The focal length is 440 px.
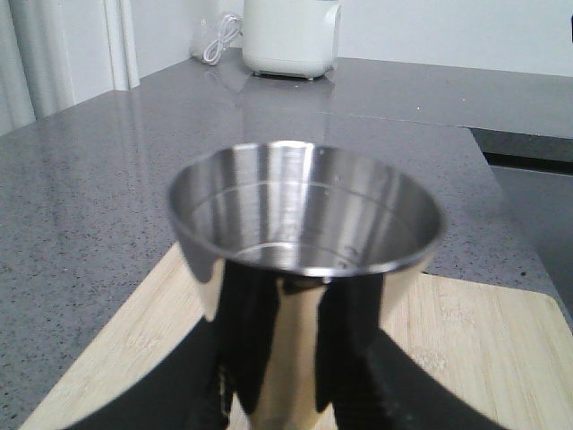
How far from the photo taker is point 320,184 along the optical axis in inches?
4.42

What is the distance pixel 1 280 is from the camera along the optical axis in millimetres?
319

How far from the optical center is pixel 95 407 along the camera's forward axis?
21.1cm

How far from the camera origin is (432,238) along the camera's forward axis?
0.081 meters

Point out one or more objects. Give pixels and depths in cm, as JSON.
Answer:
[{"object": "jigger", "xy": [304, 270], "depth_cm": 5.8}, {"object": "white appliance", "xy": [291, 37], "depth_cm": 91.9}]

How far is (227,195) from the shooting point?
0.104 metres

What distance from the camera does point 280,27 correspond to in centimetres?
91.5

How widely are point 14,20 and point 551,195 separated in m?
0.854

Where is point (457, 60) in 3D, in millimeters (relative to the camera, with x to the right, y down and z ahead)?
(471, -379, 1232)

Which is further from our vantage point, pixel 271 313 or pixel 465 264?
pixel 465 264

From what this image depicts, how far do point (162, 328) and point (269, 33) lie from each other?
2.590ft

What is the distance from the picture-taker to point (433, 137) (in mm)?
672

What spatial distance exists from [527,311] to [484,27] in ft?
3.588

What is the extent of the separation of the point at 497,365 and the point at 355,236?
191 millimetres

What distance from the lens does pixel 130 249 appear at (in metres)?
0.362

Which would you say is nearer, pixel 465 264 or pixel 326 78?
pixel 465 264

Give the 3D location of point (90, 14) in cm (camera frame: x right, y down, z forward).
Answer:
(-31.7, -29.5, 72.0)

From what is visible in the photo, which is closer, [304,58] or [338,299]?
[338,299]
